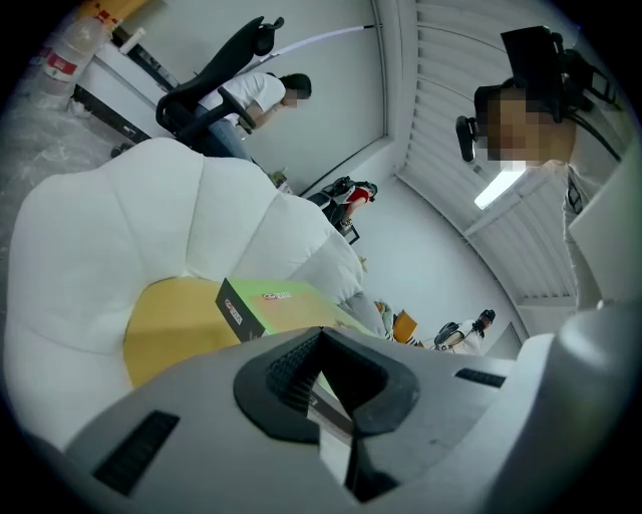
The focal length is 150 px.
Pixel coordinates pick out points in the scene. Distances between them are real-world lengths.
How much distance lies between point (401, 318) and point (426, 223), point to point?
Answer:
1.71 m
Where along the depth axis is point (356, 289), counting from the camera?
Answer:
0.47 m
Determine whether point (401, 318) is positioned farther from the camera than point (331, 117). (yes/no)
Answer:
yes
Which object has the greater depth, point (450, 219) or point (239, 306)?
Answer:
point (450, 219)
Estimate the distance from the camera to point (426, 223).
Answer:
2.35 m
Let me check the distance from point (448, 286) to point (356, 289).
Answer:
2.61 m
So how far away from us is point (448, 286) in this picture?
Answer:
2.04 m
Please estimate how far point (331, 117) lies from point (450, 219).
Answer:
2.52 m
